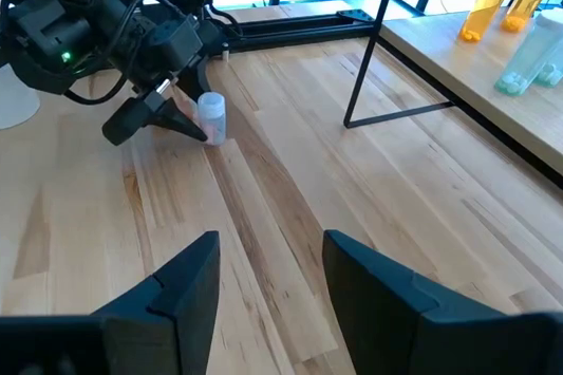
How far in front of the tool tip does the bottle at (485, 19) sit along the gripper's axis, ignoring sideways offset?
approximately 28.7 centimetres
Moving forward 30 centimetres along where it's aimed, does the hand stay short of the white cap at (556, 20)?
no
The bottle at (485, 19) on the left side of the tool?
no
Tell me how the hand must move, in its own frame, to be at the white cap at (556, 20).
right by 21.7 centimetres / up by 8.1 centimetres / forward by 18.0 centimetres
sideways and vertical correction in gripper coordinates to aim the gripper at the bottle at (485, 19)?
right by 23.3 centimetres / up by 9.2 centimetres
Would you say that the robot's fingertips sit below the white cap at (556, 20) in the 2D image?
yes
